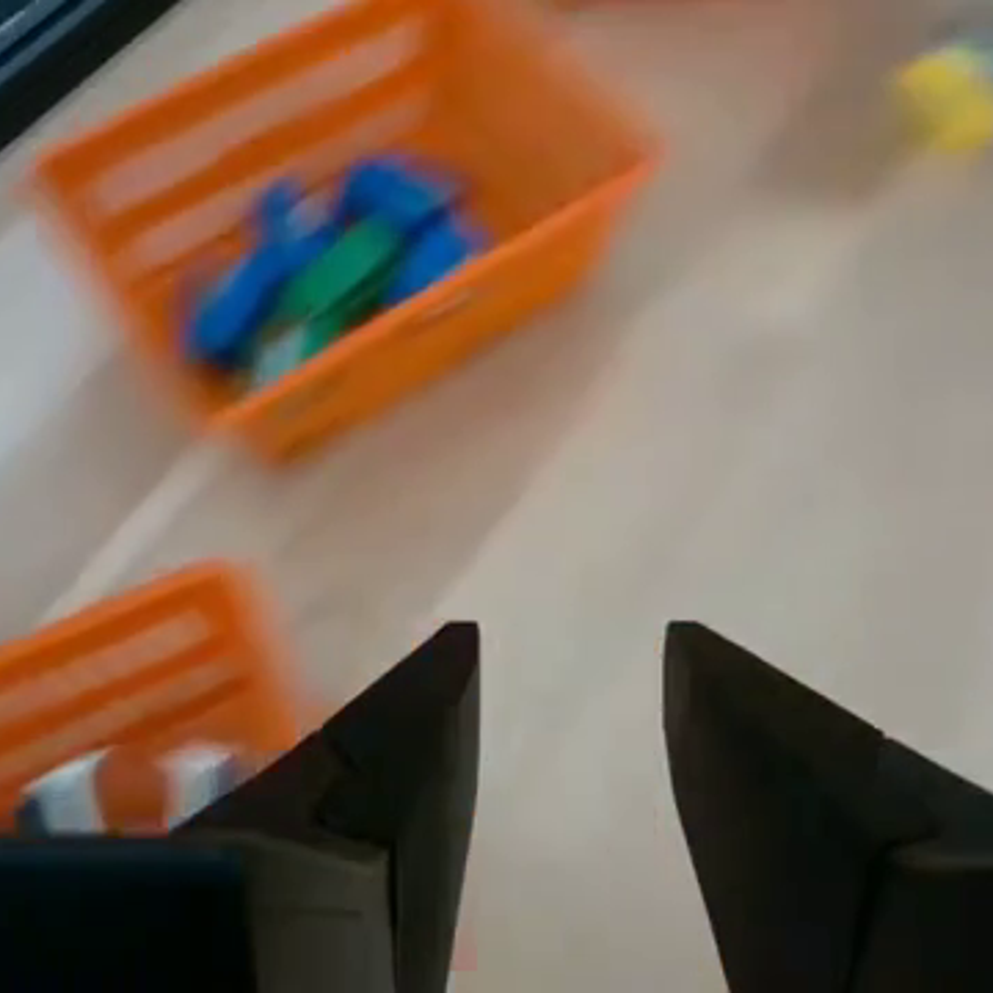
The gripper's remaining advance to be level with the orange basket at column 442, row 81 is 25.0 centimeters.
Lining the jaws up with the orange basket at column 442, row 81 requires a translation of 2.6 centimeters to the left and 8.9 centimeters up.
